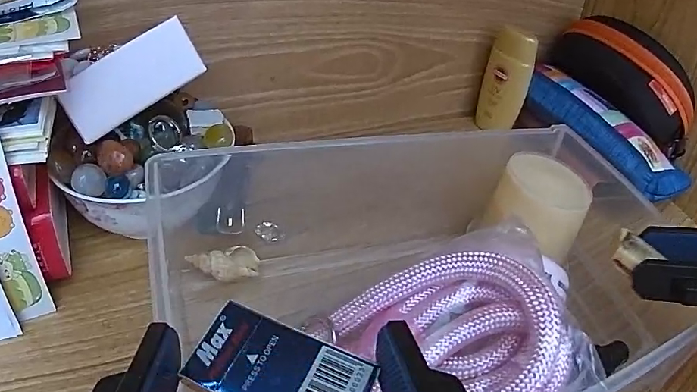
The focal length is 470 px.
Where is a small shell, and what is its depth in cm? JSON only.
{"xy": [225, 264], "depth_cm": 23.7}
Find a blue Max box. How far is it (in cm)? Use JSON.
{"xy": [282, 377], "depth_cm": 11.2}
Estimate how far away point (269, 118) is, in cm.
34.2
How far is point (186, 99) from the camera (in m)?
0.266
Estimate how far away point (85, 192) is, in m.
0.214
